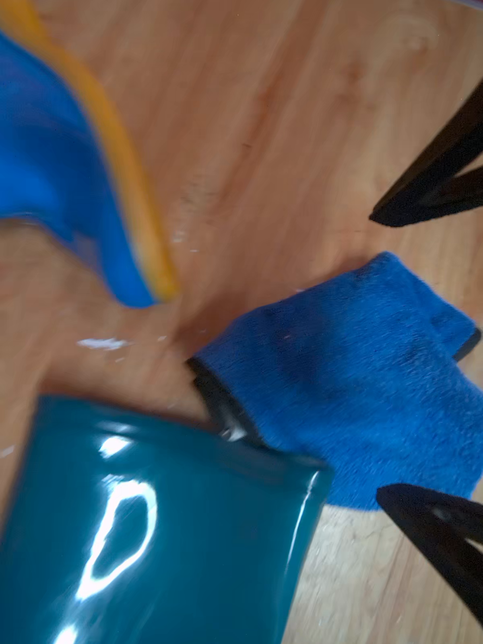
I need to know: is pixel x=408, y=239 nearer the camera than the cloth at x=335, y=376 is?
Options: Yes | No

No

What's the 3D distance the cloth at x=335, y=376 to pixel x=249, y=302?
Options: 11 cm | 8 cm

8 cm

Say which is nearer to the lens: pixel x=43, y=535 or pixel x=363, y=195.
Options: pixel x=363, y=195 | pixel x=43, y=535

pixel x=43, y=535

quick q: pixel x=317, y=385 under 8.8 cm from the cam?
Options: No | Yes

No

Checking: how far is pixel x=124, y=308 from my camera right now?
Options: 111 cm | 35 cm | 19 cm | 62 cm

19 cm

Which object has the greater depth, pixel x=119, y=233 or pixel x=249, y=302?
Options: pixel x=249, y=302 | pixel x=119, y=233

pixel x=249, y=302

